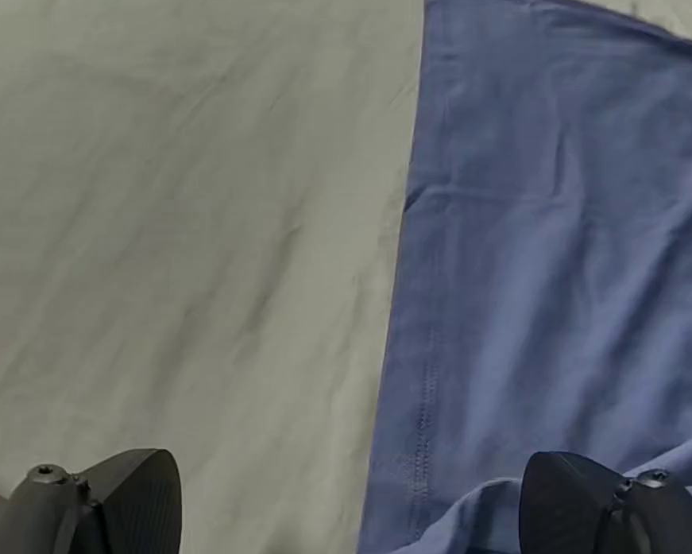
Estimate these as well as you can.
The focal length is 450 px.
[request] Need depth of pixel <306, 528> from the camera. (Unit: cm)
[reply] 13.6
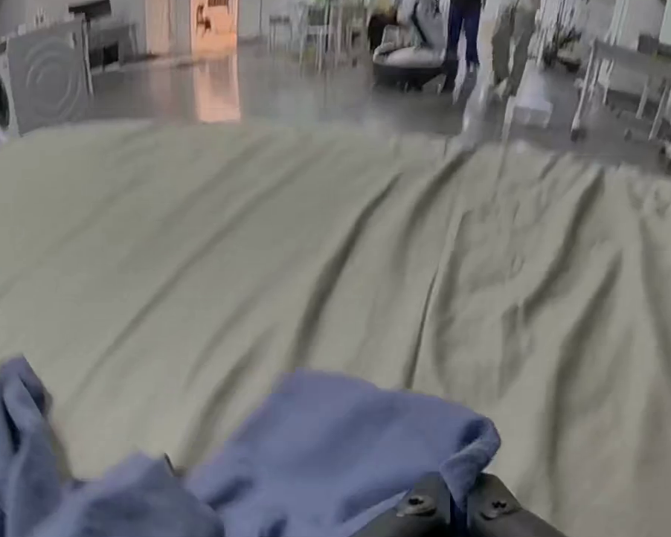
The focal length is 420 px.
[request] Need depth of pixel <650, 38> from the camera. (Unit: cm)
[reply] 236.0
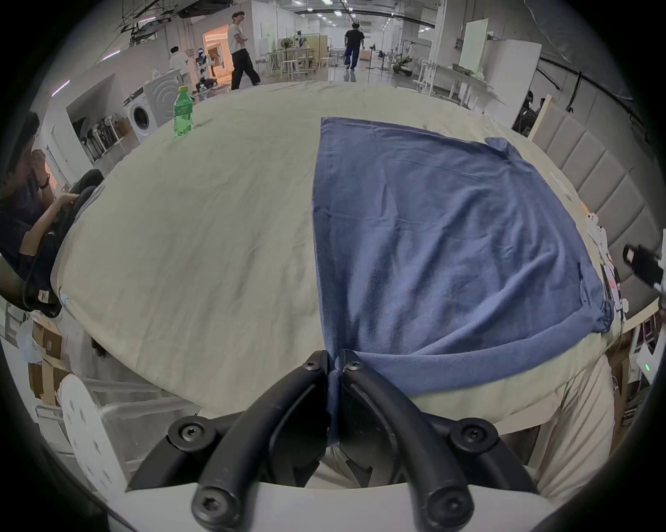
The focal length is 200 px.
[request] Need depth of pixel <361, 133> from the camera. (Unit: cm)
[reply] 31.0
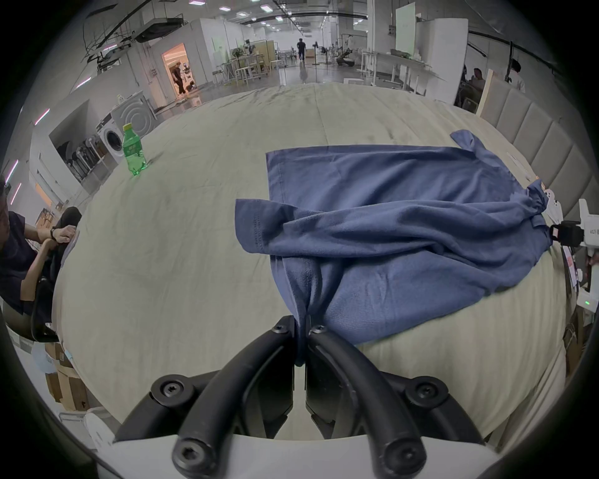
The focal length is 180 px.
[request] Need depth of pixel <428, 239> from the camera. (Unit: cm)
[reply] 14.6
